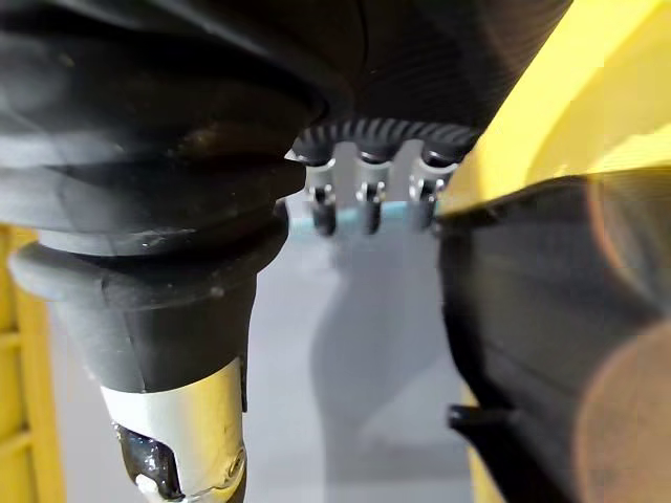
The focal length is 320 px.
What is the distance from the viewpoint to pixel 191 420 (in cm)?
7.9

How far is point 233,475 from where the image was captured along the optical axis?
0.096m

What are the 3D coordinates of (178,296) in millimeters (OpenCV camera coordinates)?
(-27, 6, 58)

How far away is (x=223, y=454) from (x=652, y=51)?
187 mm

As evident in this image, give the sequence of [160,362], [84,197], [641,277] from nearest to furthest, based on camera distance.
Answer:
[84,197], [160,362], [641,277]

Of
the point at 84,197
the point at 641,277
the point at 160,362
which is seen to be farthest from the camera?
the point at 641,277

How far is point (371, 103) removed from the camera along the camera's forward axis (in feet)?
0.272

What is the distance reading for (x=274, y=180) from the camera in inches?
2.46

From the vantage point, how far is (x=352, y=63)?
2.43 inches

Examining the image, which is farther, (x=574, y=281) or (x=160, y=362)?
(x=574, y=281)

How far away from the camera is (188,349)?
0.069 meters

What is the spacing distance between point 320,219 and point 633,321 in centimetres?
13.1

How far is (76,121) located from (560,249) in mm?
144

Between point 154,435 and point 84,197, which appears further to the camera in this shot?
point 154,435

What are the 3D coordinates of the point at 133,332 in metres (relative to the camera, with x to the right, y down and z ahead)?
(-0.038, 0.013, 0.062)

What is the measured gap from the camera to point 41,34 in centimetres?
3.4

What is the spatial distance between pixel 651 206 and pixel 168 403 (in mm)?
136

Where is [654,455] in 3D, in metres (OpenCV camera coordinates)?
(0.097, 0.057, 0.092)

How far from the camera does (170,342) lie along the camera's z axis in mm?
66

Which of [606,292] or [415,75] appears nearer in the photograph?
[415,75]

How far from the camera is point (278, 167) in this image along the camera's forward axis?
0.064 metres

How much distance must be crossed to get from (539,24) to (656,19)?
0.282 ft

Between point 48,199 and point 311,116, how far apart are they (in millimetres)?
49
